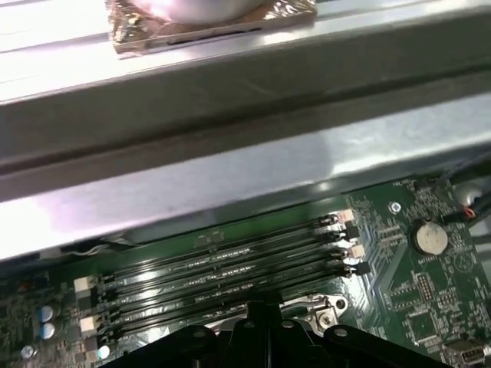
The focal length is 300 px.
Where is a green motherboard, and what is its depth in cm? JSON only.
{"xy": [80, 313], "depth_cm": 15.8}
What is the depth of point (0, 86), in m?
0.210
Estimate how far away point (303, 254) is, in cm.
18.4
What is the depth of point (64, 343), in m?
0.169
